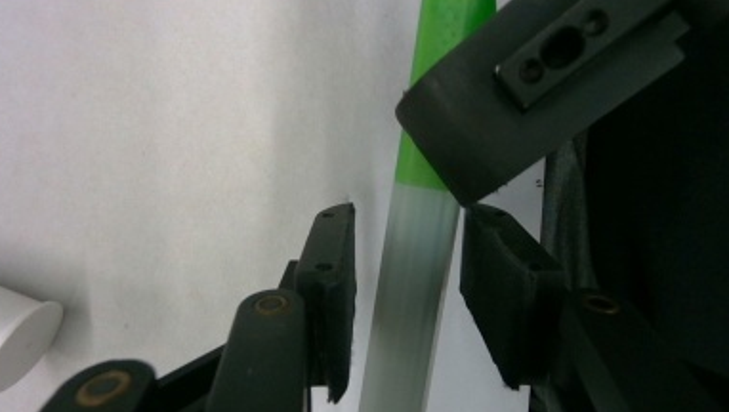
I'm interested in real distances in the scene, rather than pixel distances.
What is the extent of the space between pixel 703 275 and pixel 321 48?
189mm

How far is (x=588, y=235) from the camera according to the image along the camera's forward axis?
0.751 feet

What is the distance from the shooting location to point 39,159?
5.21 inches

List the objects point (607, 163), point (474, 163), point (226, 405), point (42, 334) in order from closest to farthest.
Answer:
point (226, 405) < point (474, 163) < point (42, 334) < point (607, 163)

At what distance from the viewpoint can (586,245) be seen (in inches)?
9.09

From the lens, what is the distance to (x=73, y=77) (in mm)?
132

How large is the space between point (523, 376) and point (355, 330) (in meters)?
0.08

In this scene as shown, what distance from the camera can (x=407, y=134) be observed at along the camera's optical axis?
0.268 ft

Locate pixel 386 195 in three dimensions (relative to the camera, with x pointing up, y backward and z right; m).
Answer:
(0.004, -0.145, 0.008)

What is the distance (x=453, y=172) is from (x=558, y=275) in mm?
25

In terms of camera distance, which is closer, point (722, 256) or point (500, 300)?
point (500, 300)

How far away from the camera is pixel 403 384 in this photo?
0.295ft

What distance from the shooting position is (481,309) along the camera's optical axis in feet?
0.29

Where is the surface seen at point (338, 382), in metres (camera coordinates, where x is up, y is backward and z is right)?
(-0.033, -0.076, -0.005)

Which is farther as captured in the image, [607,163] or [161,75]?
[607,163]

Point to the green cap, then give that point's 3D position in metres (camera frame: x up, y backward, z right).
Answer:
(441, 33), at (0.033, -0.079, 0.015)

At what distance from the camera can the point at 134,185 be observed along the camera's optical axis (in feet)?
0.45

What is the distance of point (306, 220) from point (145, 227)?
52mm
